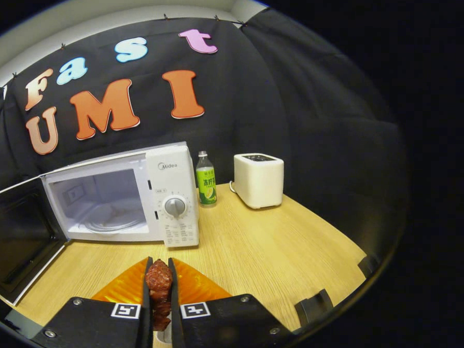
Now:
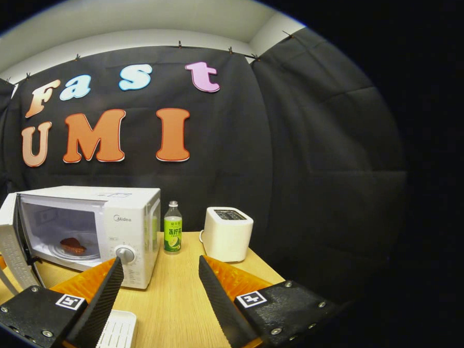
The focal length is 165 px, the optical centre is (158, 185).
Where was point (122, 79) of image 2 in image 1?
[118, 53]
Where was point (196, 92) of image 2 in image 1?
[195, 54]
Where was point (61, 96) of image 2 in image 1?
[59, 81]
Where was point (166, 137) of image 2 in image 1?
[177, 96]
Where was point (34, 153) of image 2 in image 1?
[45, 140]
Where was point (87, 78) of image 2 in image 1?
[81, 59]
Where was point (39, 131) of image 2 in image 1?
[44, 119]
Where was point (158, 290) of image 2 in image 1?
[210, 245]
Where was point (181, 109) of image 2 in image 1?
[185, 70]
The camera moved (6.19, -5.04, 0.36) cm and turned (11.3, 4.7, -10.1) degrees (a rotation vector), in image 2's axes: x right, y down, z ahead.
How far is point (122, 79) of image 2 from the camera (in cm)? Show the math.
In image 1: (118, 53)
Lens distortion: too large to triangulate
Depth by eye ≈ 74.1 cm
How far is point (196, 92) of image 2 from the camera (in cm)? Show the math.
In image 1: (195, 54)
Lens distortion: too large to triangulate
Depth by eye ≈ 72.7 cm
